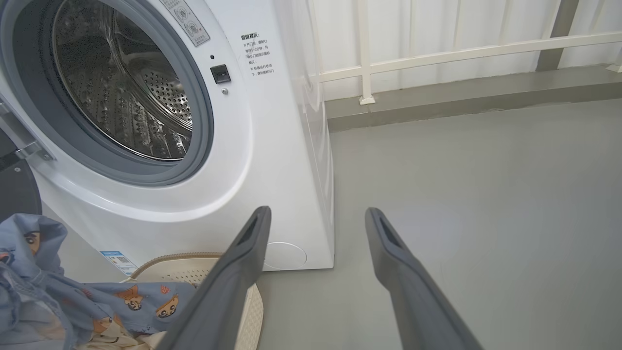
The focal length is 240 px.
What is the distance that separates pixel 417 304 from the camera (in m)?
0.06

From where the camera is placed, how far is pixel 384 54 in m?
1.01

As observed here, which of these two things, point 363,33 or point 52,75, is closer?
point 52,75

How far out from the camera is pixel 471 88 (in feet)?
3.37

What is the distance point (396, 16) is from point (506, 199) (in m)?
0.78

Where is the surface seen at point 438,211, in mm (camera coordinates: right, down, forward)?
(332, 99, 613)

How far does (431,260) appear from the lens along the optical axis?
511 millimetres

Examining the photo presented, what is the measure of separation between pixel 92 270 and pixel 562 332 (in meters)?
1.11

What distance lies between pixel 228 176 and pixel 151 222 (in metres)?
0.21

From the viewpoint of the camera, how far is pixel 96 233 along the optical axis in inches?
20.20

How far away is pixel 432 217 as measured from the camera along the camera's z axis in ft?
1.98

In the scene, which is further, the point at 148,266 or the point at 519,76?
the point at 519,76

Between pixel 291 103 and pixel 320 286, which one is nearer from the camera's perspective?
pixel 291 103

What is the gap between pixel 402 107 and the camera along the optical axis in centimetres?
100.6

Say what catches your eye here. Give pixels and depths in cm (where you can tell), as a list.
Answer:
- basket [248,311]
- white railing [438,57]: 97.6 cm

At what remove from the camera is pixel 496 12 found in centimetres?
87.7

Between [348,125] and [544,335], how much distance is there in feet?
2.84

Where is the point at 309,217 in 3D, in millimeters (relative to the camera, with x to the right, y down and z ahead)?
(2, 79, 428)
